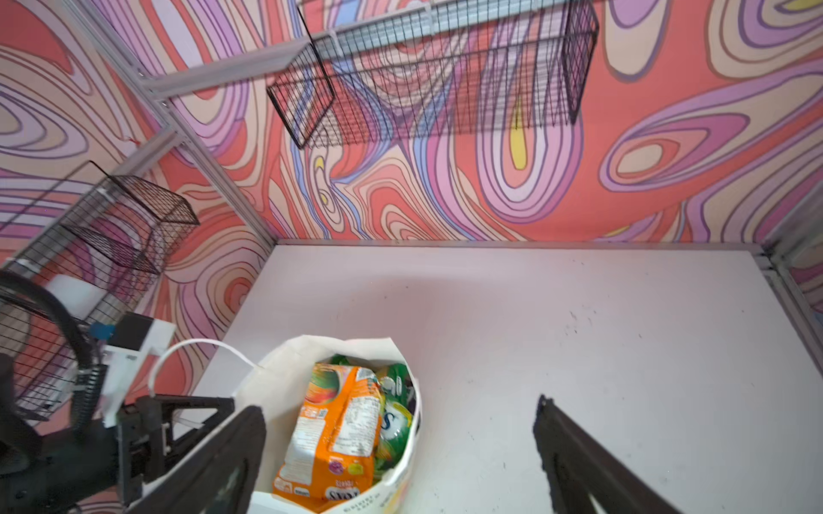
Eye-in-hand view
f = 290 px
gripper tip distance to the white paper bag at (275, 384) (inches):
14
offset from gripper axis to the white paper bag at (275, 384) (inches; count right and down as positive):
[-6, 9]
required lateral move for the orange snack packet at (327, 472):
left
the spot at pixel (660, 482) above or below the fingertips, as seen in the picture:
below
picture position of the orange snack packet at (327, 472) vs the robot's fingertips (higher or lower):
lower
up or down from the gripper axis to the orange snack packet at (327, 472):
down
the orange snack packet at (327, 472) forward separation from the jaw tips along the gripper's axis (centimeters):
12
